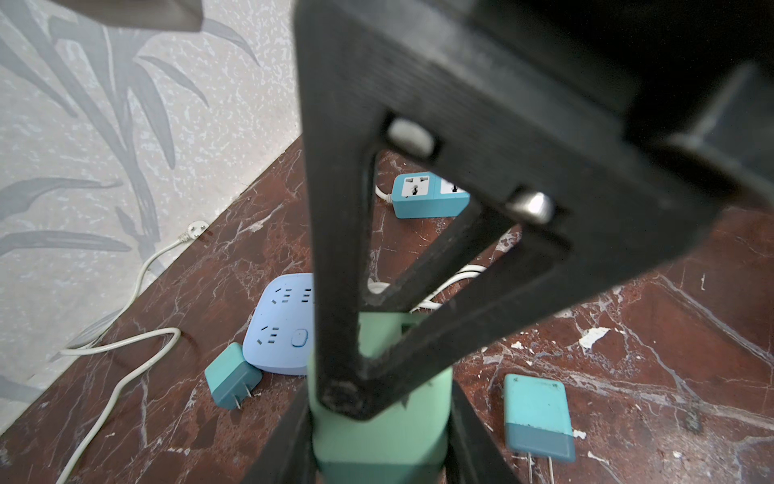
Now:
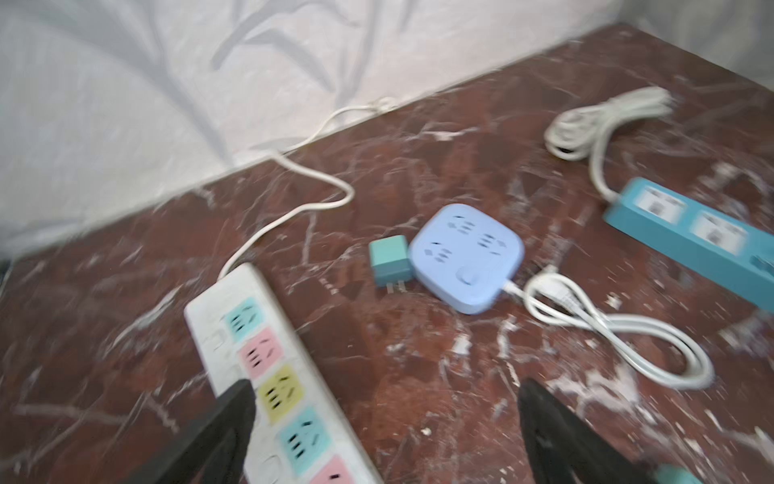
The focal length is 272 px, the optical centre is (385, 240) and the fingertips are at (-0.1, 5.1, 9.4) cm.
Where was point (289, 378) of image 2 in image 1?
out of view
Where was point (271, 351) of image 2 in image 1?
out of view
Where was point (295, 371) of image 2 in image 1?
out of view
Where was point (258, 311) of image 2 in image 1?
out of view
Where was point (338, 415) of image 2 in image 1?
out of view
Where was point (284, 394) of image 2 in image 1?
out of view
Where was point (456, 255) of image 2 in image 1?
[283, 326]
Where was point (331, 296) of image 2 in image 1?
[185, 459]
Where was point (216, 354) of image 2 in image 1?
out of view
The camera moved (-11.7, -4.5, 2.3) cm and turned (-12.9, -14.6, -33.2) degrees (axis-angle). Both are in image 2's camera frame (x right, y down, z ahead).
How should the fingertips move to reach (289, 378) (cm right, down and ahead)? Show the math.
Same point in image 1: out of view, so can't triangulate
Estimated depth ≈ 24.6 cm
Right of the camera ≈ -8.8 cm
Down from the camera ≈ 11.7 cm
Offset = (right, down, depth) − fingertips = (-8.8, 11.7, 24.6) − (-0.1, 5.1, 9.4) = (-8.7, 6.6, 15.2) cm
Between the fingers? no
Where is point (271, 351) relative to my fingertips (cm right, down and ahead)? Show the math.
Same point in image 1: out of view, so can't triangulate
Estimated depth ≈ 26.0 cm
Right of the camera ≈ -11.0 cm
Down from the camera ≈ 9.9 cm
Offset = (right, down, depth) − fingertips = (-11.0, 9.9, 26.0) − (-0.1, 5.1, 9.4) = (-10.9, 4.8, 16.6) cm
Between the fingers? no
